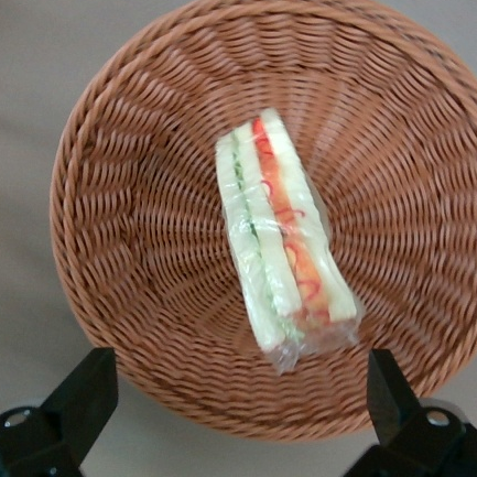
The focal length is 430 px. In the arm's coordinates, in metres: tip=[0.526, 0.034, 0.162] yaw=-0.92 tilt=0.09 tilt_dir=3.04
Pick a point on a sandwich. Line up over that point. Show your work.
Sandwich: pixel (280, 241)
Going straight down, the gripper lands at: (256, 310)
Error right in the picture ~ 0.011 m
Error up in the picture ~ 0.027 m
Picture right, in the arm's axes = (cos(yaw), sin(yaw)) = (cos(-0.92), sin(-0.92)) = (0.606, -0.796)
Picture up, in the arm's axes = (-sin(yaw), cos(yaw)) = (0.796, 0.606)
Move = error right * picture right + error up * picture up = 0.011 * (0.606, -0.796) + 0.027 * (0.796, 0.606) = (0.028, 0.008) m
Goal = tip + move = (0.526, 0.034) + (0.028, 0.008) = (0.554, 0.042) m
Distance to move = sqrt(0.028**2 + 0.008**2) = 0.029 m
Already lined up (within 0.02 m)? 0.029 >= 0.02, so no
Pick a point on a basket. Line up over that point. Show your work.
Basket: pixel (418, 169)
Going straight down, the gripper lands at: (256, 310)
Error right in the picture ~ 0.101 m
Error up in the picture ~ 0.052 m
Picture right, in the arm's axes = (cos(yaw), sin(yaw)) = (cos(-0.92), sin(-0.92)) = (0.606, -0.796)
Picture up, in the arm's axes = (-sin(yaw), cos(yaw)) = (0.796, 0.606)
Move = error right * picture right + error up * picture up = 0.101 * (0.606, -0.796) + 0.052 * (0.796, 0.606) = (0.103, -0.049) m
Goal = tip + move = (0.526, 0.034) + (0.103, -0.049) = (0.629, -0.015) m
Distance to move = sqrt(0.103**2 + (-0.049)**2) = 0.114 m
Already lined up (within 0.02 m)? 0.114 >= 0.02, so no
